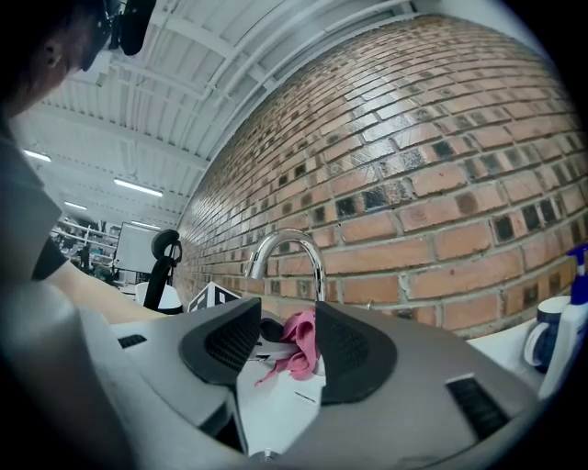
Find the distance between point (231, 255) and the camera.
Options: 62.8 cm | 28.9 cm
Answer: 62.8 cm
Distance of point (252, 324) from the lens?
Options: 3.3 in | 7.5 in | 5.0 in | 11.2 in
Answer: 3.3 in
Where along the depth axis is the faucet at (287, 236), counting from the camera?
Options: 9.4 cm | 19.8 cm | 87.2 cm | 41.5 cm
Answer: 19.8 cm
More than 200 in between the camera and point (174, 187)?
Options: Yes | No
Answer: No
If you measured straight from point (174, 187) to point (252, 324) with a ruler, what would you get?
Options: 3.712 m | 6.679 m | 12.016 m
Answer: 3.712 m
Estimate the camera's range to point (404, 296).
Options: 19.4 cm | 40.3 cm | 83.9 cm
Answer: 19.4 cm
